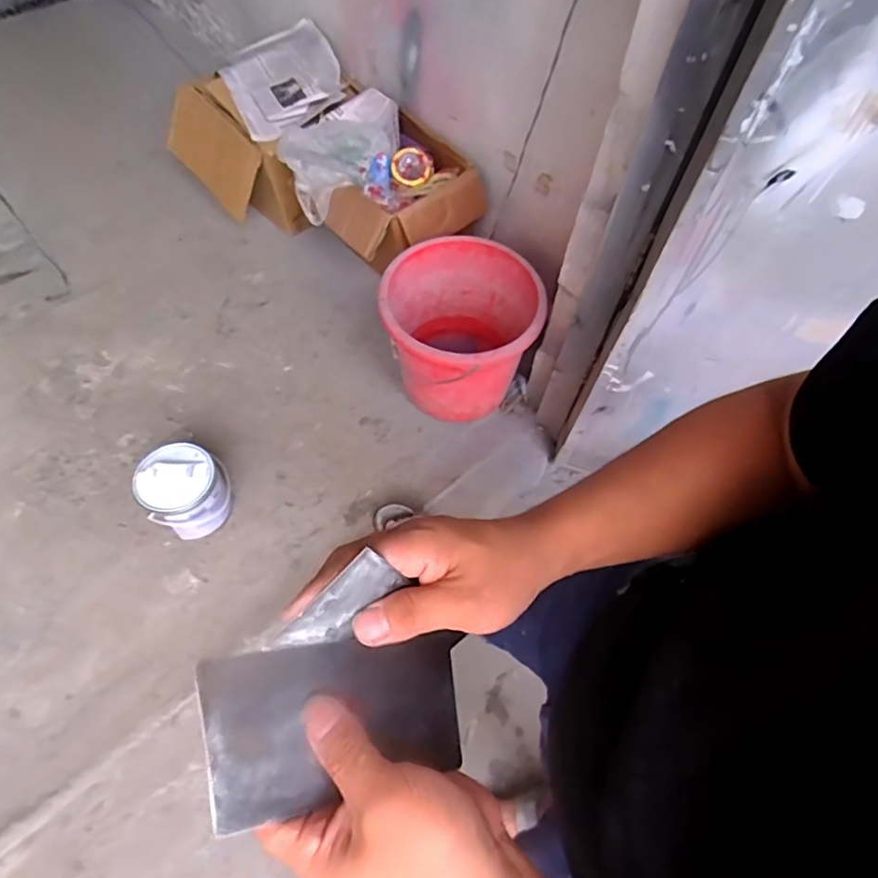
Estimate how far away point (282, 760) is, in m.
0.287
